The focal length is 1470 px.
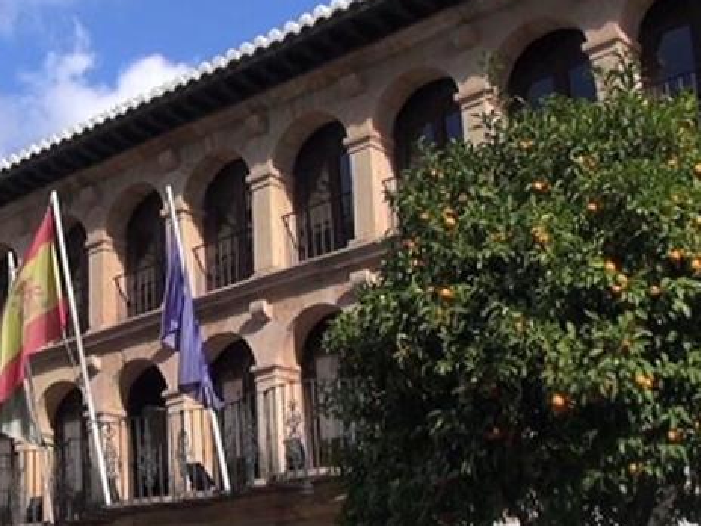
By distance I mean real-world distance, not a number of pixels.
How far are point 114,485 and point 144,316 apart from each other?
8.66 feet

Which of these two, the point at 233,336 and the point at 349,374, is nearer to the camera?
the point at 349,374

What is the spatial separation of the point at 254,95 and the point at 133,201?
127 inches

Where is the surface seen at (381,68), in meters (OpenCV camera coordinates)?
(0.40, -2.65, 20.49)

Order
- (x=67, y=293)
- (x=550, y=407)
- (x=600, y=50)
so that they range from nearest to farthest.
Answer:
(x=550, y=407), (x=600, y=50), (x=67, y=293)

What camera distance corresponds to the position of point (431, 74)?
20220 millimetres

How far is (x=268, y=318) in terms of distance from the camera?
20.7 m

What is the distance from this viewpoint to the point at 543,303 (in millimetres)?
10652

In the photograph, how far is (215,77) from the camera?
21.4m

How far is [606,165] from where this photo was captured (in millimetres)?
11326

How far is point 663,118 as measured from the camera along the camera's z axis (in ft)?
38.2

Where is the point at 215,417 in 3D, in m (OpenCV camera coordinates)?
(-1.85, 2.14, 20.18)

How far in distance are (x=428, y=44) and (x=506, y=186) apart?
8.79 m

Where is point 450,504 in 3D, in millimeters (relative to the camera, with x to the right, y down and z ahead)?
(746, 1815, 11232)

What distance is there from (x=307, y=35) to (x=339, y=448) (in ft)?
29.8

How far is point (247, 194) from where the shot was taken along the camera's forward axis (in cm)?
2231

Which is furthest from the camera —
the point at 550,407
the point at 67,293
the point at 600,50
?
the point at 67,293

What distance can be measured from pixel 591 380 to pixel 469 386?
941 millimetres

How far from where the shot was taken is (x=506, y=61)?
1942 centimetres

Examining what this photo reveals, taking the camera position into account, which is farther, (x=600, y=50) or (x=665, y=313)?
(x=600, y=50)

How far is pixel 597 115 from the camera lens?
38.7 feet

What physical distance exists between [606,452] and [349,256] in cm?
972
